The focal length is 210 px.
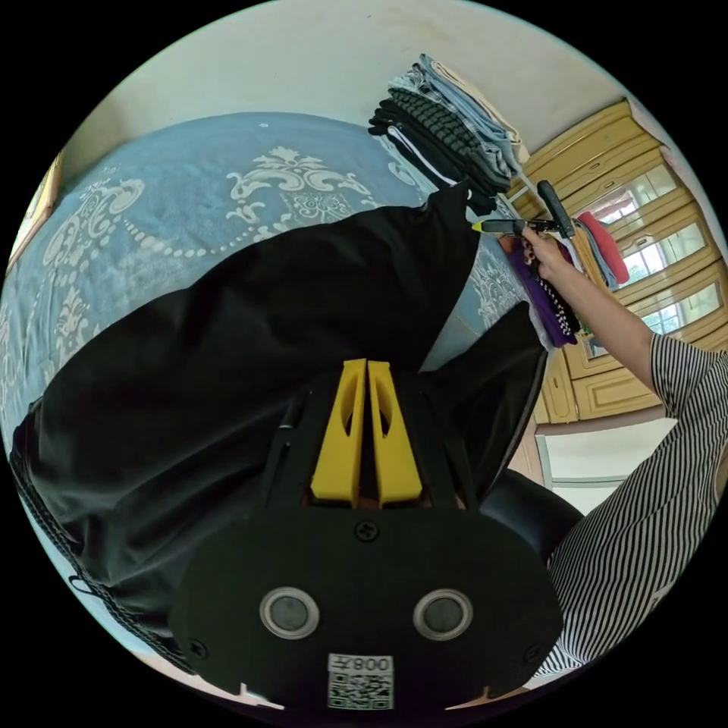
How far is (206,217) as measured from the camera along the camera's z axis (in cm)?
19.8

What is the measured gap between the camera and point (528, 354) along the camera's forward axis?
1.491 ft

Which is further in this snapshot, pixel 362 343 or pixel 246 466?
pixel 362 343

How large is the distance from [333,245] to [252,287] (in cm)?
12.8

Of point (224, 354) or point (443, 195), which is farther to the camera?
point (443, 195)

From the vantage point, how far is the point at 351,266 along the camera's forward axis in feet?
0.883

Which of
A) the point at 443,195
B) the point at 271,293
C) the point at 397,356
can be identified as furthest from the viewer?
the point at 443,195

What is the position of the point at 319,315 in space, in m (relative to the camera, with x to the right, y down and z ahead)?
(-0.054, -0.062, 0.235)

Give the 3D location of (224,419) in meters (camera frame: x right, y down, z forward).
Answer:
(-0.129, 0.045, 0.164)

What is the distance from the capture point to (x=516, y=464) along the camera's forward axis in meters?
1.397

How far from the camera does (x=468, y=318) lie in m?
0.381

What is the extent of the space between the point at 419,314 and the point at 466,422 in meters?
0.176

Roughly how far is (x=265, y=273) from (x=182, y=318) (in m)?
0.102

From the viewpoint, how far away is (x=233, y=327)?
186 mm

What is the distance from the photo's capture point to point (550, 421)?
151.2cm

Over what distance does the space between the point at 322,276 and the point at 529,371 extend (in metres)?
0.509

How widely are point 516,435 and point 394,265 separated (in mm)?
385

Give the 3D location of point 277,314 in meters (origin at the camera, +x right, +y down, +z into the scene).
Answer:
(-0.095, -0.059, 0.212)

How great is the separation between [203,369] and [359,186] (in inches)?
17.34

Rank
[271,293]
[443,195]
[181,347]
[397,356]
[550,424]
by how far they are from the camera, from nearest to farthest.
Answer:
[181,347] < [271,293] < [397,356] < [443,195] < [550,424]

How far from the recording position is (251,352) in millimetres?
191

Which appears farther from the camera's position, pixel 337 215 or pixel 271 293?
pixel 337 215

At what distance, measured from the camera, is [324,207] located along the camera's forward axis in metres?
0.293
